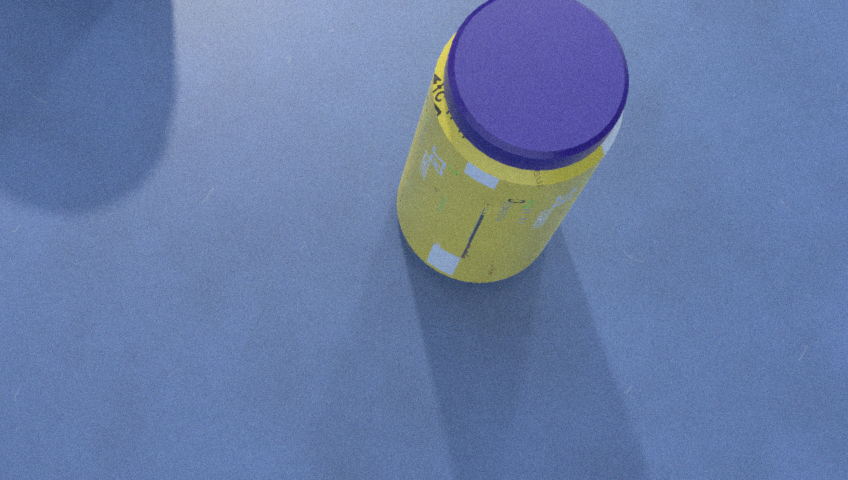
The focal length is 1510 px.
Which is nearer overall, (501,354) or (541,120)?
(541,120)

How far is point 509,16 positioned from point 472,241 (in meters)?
0.103

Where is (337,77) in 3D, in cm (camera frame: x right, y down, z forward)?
(-3.7, -7.0, 65.5)

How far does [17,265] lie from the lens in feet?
2.011

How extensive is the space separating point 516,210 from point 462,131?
1.79 inches

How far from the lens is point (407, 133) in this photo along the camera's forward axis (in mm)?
651

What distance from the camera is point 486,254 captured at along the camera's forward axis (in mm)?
591

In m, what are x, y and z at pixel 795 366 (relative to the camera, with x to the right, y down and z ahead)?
(0.157, 0.054, 0.640)

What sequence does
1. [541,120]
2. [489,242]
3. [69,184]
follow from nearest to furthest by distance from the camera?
[541,120]
[489,242]
[69,184]

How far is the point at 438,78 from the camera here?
52.1 cm

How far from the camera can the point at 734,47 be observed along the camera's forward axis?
0.683 metres

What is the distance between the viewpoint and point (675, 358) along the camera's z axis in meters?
0.635

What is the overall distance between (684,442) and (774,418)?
4.1 cm

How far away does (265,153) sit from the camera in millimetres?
641

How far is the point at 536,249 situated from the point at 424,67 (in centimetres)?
10.7

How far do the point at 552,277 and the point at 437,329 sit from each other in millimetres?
55

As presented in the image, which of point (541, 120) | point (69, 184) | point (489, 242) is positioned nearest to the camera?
point (541, 120)

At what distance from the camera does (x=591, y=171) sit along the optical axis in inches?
20.88

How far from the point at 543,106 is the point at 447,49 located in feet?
0.146

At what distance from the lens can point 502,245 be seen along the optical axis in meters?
0.580

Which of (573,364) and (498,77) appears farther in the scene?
(573,364)

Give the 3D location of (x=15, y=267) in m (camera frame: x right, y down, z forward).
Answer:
(-0.165, 0.011, 0.613)
